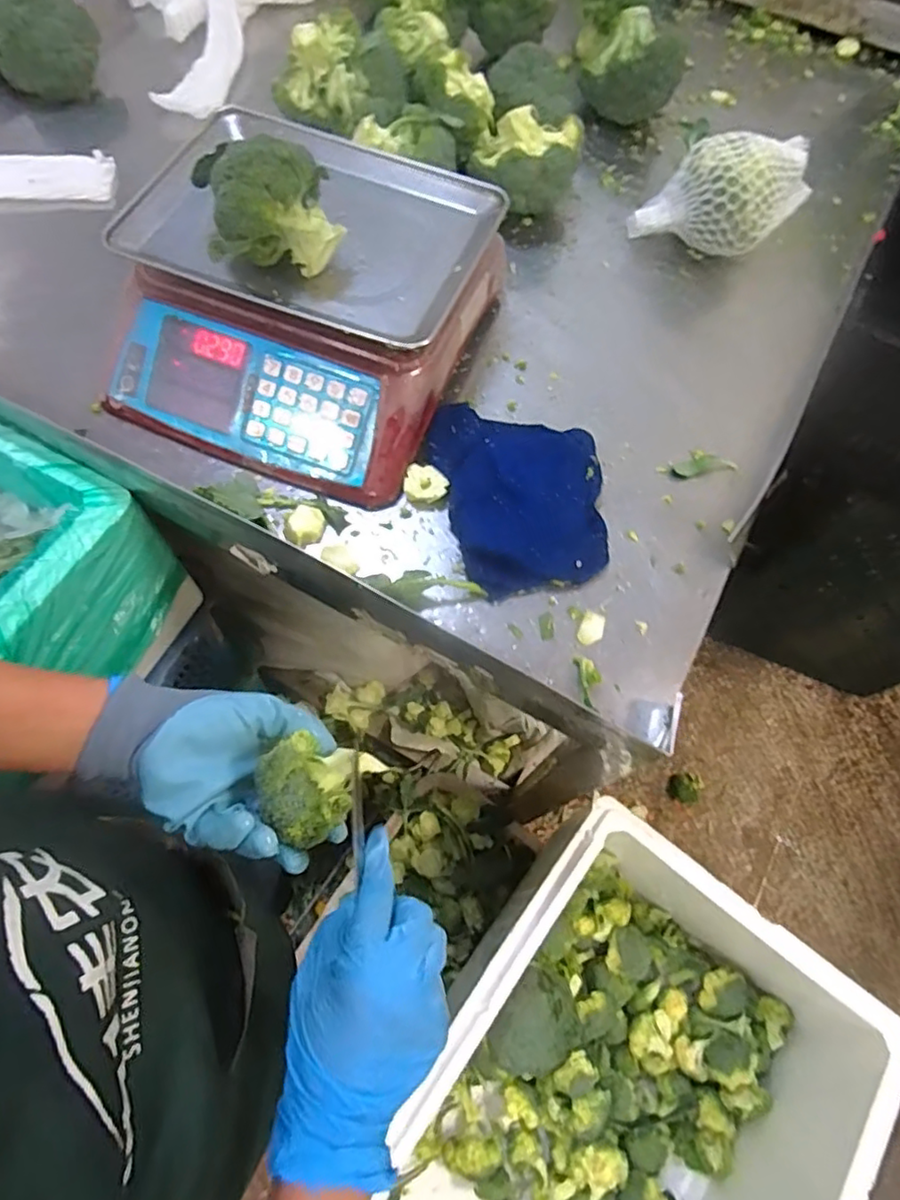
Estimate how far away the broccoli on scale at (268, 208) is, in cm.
55.8
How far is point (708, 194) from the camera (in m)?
0.679
